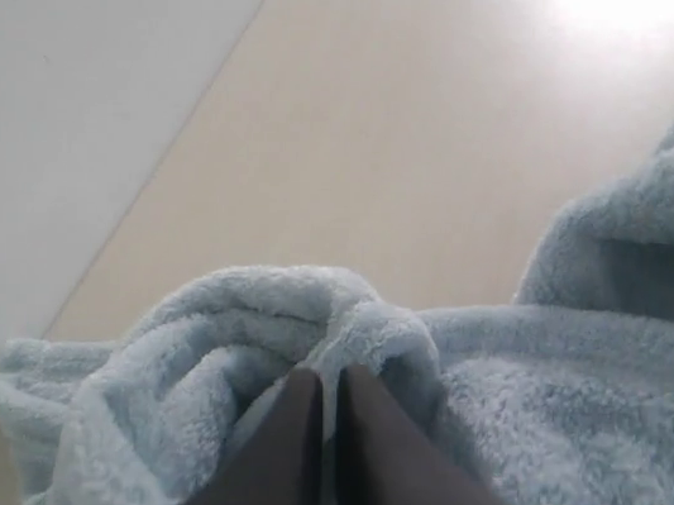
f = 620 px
**Does the ray from the fingers go within 5 centimetres of the towel at (242, 329)?**
Yep

**Tell me whether the jaws would still fall short of the towel at (242, 329) once pushed 5 centimetres along their axis.**
Yep

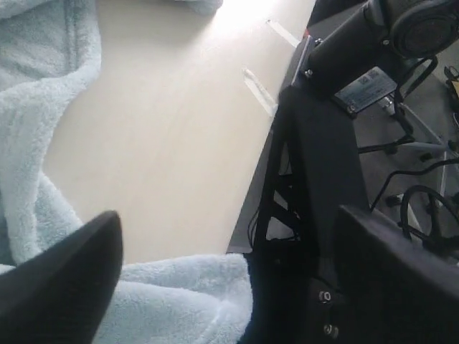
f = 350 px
**Does the ray from the fingers go within 5 centimetres of the towel at (173, 302)?**
Nope

**Tell me whether the jaws would still fall short of the towel at (173, 302) once pushed 20 centimetres along their axis.**
Nope

